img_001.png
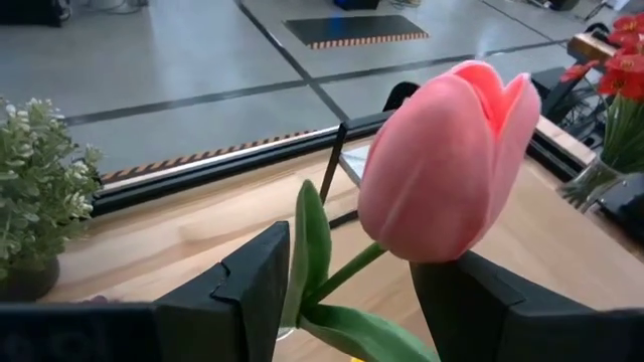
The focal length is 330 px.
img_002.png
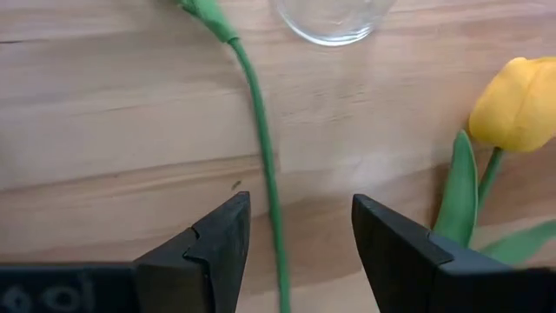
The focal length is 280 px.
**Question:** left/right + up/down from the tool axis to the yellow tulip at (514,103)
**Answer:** right by 9.6 centimetres and up by 3.6 centimetres

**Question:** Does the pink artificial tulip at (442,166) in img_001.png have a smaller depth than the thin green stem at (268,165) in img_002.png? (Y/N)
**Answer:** Y

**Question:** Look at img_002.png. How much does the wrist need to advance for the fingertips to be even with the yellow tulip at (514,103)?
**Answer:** approx. 3.1 centimetres

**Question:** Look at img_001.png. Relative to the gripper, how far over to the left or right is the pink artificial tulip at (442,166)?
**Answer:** right by 1.4 centimetres

